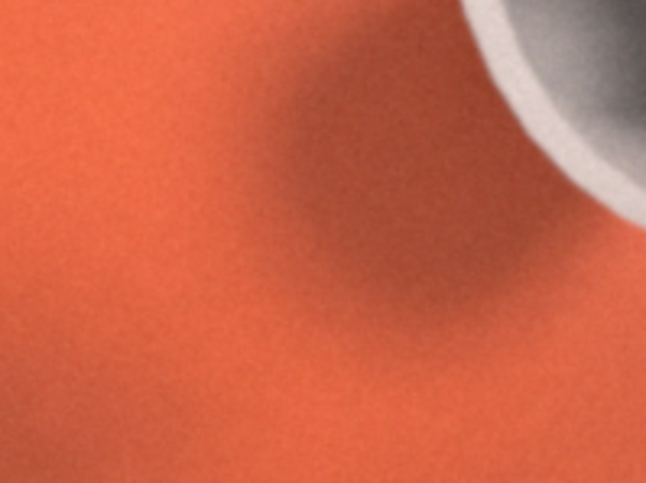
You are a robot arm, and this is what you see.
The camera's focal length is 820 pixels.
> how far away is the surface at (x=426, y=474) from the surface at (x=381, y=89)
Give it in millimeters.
80 mm
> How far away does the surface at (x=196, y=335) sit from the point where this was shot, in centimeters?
17.0 cm
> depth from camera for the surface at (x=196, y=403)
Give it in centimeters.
17.2 cm
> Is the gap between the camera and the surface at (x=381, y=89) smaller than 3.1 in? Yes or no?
no
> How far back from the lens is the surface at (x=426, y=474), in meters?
0.168 m
